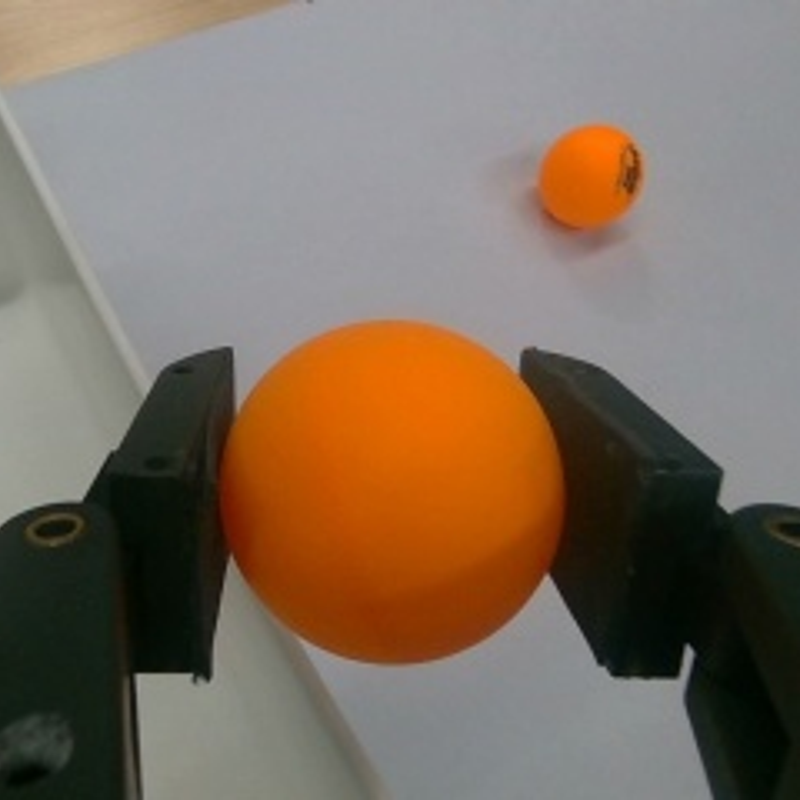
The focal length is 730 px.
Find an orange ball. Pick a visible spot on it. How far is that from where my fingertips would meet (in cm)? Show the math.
Where the fingertips would meet: at (368, 413), depth ≈ 11.2 cm
Orange ball: at (591, 171), depth ≈ 28.0 cm
Forward = object depth − fingertip depth = 28.0 − 11.2 = 16.8 cm
Right of the fingertips ≈ 10.2 cm
Down from the fingertips ≈ -9.1 cm
Straight-line distance = √(forward² + right² + down²) = √(16.8² + 10.2² + (-9.1)²) = 21.7 cm
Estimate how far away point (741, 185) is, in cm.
33.1
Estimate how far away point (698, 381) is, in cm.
27.9
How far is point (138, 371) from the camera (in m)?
0.145
